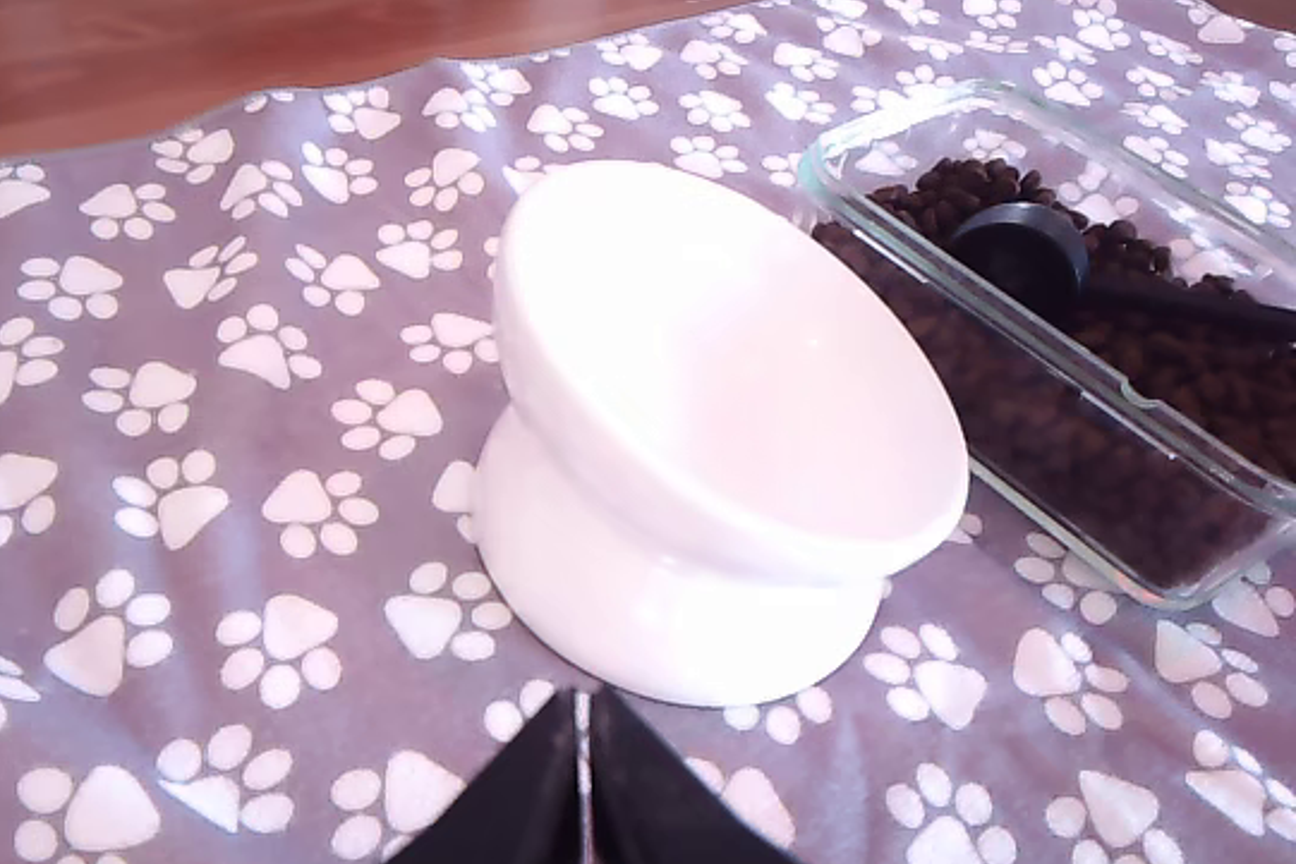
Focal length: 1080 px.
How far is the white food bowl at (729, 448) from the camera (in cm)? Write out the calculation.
Actual size ≈ 13.7 cm
Edges: (526, 623), (828, 251)
Size in pixels = √((828 − 526)² + (623 − 251)²) = 479 px
Depth = focal length × actual size / size in pixels = 1080 × 13.7 / 479 = 30.9 cm
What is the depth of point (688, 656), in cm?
26.8
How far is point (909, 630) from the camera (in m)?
0.30
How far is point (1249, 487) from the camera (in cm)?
27.3
